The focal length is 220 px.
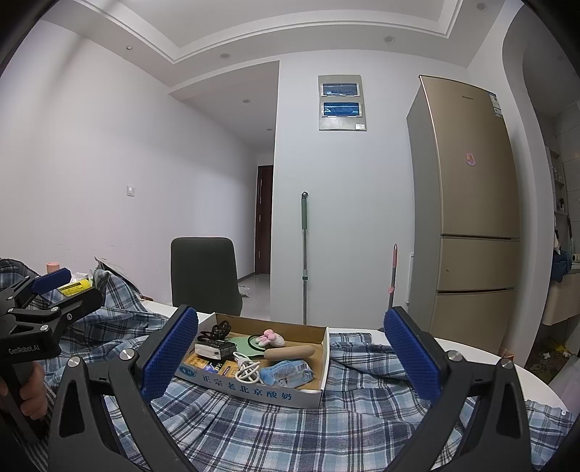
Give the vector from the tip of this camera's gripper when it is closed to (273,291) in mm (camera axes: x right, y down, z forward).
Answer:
(-107, 301, 1403)

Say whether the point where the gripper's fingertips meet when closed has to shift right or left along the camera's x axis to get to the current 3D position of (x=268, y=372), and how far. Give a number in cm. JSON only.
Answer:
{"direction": "left", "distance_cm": 3.0}

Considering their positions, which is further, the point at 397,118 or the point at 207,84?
the point at 207,84

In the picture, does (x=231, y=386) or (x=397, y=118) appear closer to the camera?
(x=231, y=386)

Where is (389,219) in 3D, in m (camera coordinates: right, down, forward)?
(0.644, -0.147, 1.313)

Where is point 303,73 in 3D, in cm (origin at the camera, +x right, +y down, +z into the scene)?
(11.5, -133.7, 139.3)

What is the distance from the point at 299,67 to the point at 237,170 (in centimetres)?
237.9

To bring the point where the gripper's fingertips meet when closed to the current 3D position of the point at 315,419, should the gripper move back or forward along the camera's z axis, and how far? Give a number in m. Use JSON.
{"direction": "forward", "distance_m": 0.077}

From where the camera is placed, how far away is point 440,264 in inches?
31.85

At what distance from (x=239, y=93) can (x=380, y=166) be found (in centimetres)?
179.2

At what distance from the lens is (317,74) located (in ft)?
4.485

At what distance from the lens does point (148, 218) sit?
6.027ft

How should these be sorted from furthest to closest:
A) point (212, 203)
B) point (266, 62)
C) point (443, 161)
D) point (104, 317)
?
point (212, 203), point (266, 62), point (443, 161), point (104, 317)

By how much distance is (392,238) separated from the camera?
4.311 feet

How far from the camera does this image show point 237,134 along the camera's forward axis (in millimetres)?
3327

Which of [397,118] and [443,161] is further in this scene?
[397,118]

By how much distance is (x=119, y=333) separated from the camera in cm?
31.2

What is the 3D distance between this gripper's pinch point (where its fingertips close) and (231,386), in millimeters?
207

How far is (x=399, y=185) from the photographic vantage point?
1281mm

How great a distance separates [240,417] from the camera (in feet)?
0.680

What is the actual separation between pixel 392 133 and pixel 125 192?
215.9 centimetres

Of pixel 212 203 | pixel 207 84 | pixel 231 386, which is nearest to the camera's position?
pixel 231 386

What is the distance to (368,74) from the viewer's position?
1263 mm

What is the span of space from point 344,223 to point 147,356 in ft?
4.594

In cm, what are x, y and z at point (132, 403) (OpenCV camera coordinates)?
(-4.7, 4.8, 4.1)

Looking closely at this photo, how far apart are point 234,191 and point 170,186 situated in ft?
4.858

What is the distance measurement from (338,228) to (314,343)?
1.073 meters
